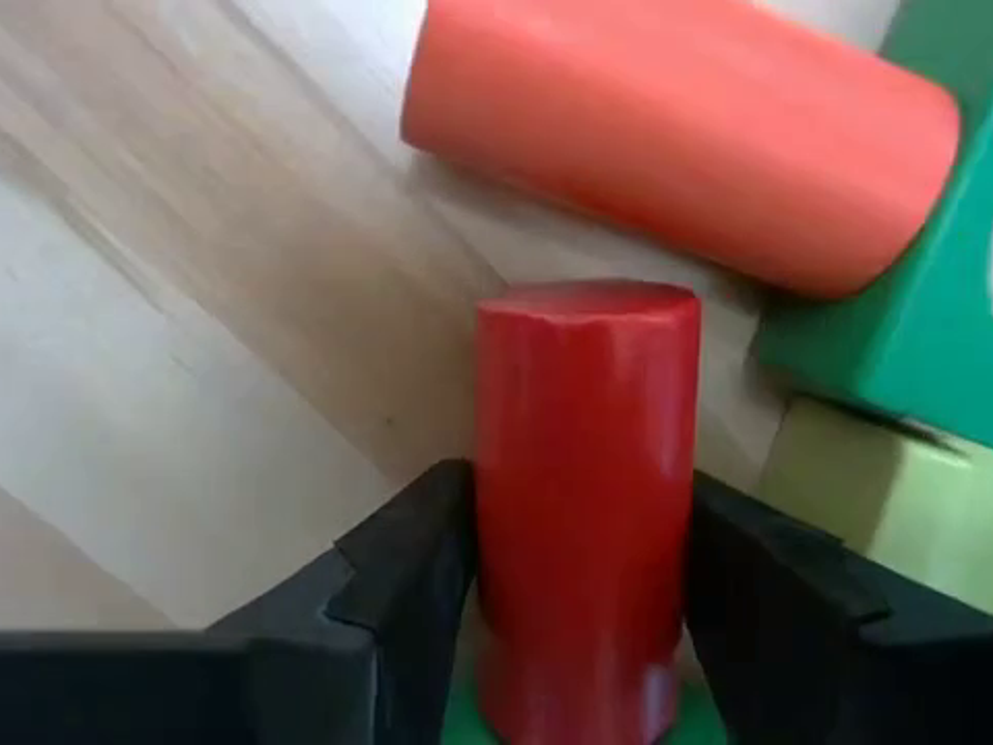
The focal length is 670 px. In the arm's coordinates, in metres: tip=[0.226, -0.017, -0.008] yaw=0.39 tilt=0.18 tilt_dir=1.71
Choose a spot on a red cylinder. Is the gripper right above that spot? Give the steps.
Red cylinder: at (582, 477)
Where the gripper would land: (570, 490)
Error right in the picture ≈ -0.003 m
Error up in the picture ≈ 0.011 m
Picture right, in the arm's axes = (cos(yaw), sin(yaw)) = (cos(0.39), sin(0.39)) = (0.925, 0.380)
Picture up, in the arm's axes = (-sin(yaw), cos(yaw)) = (-0.380, 0.925)
Move = error right × picture right + error up × picture up = -0.003 × (0.925, 0.380) + 0.011 × (-0.380, 0.925) = (-0.007, 0.009) m
New position = tip + move = (0.226, -0.017) + (-0.007, 0.009) = (0.219, -0.008) m
Distance to move = √((-0.007)² + 0.009²) = 0.011 m
Lined up (within 0.02 m)? 0.011 < 0.02, so yes
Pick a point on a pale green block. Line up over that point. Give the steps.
Pale green block: at (960, 526)
Where the gripper would land: (570, 490)
Error right in the picture ≈ 0.048 m
Error up in the picture ≈ 0.003 m
Picture right, in the arm's axes = (cos(yaw), sin(yaw)) = (cos(0.39), sin(0.39)) = (0.925, 0.380)
Picture up, in the arm's axes = (-sin(yaw), cos(yaw)) = (-0.380, 0.925)
Move = error right × picture right + error up × picture up = 0.048 × (0.925, 0.380) + 0.003 × (-0.380, 0.925) = (0.043, 0.021) m
New position = tip + move = (0.226, -0.017) + (0.043, 0.021) = (0.269, 0.004) m
Distance to move = √(0.043² + 0.021²) = 0.048 m
Lined up before moving (within 0.02 m)? 0.048 ≥ 0.02, so no
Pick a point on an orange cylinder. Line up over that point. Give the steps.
Orange cylinder: at (681, 133)
Where the gripper would land: (570, 490)
Error right in the picture ≈ 0.008 m
Error up in the picture ≈ 0.051 m
Picture right, in the arm's axes = (cos(yaw), sin(yaw)) = (cos(0.39), sin(0.39)) = (0.925, 0.380)
Picture up, in the arm's axes = (-sin(yaw), cos(yaw)) = (-0.380, 0.925)
Move = error right × picture right + error up × picture up = 0.008 × (0.925, 0.380) + 0.051 × (-0.380, 0.925) = (-0.012, 0.050) m
New position = tip + move = (0.226, -0.017) + (-0.012, 0.050) = (0.214, 0.033) m
Distance to move = √((-0.012)² + 0.050²) = 0.051 m
Lined up before moving (within 0.02 m)? 0.051 ≥ 0.02, so no
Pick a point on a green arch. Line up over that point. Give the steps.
Green arch: at (985, 226)
Where the gripper would land: (570, 490)
Error right in the picture ≈ 0.045 m
Error up in the picture ≈ 0.041 m
Picture right, in the arm's axes = (cos(yaw), sin(yaw)) = (cos(0.39), sin(0.39)) = (0.925, 0.380)
Picture up, in the arm's axes = (-sin(yaw), cos(yaw)) = (-0.380, 0.925)
Move = error right × picture right + error up × picture up = 0.045 × (0.925, 0.380) + 0.041 × (-0.380, 0.925) = (0.026, 0.055) m
New position = tip + move = (0.226, -0.017) + (0.026, 0.055) = (0.252, 0.038) m
Distance to move = √(0.026² + 0.055²) = 0.061 m
Lined up before moving (within 0.02 m)? 0.061 ≥ 0.02, so no
